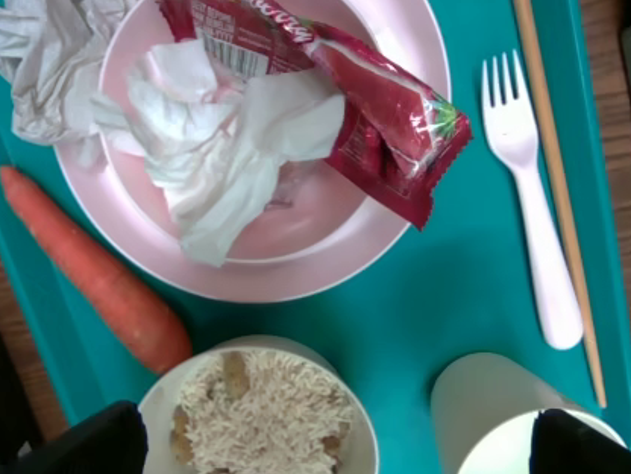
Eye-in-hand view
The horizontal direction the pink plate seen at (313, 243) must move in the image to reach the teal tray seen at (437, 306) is right.
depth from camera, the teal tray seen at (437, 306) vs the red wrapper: farther
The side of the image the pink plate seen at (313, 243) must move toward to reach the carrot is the left.
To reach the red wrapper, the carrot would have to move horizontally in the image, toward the right.
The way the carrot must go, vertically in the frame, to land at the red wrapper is up.
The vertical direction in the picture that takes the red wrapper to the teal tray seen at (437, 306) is down.
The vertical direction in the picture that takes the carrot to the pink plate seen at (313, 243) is up.
